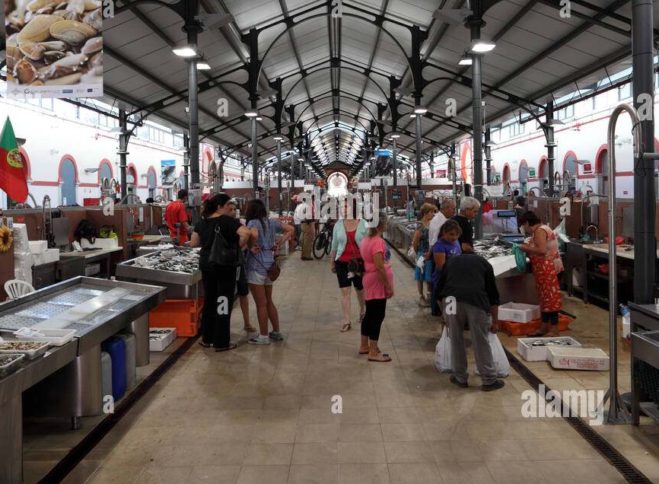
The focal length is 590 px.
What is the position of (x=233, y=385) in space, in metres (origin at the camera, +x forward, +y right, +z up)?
(5.10, -0.82, -1.24)

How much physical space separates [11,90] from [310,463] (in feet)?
9.70

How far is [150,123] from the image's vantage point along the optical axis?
84.9ft

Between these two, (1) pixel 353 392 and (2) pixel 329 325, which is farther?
(2) pixel 329 325

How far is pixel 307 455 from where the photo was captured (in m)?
3.65

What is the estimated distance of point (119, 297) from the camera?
16.9 feet

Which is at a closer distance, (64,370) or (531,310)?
(64,370)

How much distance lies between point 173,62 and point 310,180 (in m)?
23.8

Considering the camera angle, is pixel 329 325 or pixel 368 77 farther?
pixel 368 77

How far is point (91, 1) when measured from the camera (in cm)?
362

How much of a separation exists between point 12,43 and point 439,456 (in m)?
3.63

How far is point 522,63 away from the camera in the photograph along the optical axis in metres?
15.0

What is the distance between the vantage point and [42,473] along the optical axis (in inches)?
136

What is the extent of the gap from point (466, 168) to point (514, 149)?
538cm

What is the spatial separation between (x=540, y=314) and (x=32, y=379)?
5.46 meters

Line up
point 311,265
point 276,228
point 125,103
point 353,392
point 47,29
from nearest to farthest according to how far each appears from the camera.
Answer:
point 47,29
point 353,392
point 276,228
point 311,265
point 125,103

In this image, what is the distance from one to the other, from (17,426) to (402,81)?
20.1 m

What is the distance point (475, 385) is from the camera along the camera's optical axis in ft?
16.4

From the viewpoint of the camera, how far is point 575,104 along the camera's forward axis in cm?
2012

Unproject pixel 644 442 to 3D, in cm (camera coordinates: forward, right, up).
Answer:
(375, 202, -129)

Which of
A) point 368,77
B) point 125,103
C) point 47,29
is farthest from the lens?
point 368,77

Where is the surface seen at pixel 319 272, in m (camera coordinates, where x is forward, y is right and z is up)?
(12.55, -0.20, -0.66)

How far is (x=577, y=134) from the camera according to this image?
19994 mm
